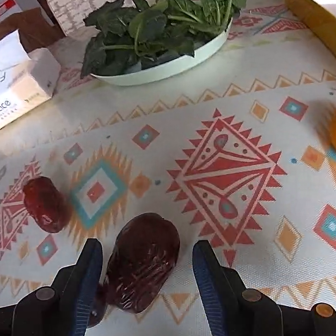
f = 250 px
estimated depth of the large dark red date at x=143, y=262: 11.1 cm
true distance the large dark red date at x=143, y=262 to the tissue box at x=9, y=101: 29.7 cm
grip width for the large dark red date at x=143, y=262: 2.9 cm
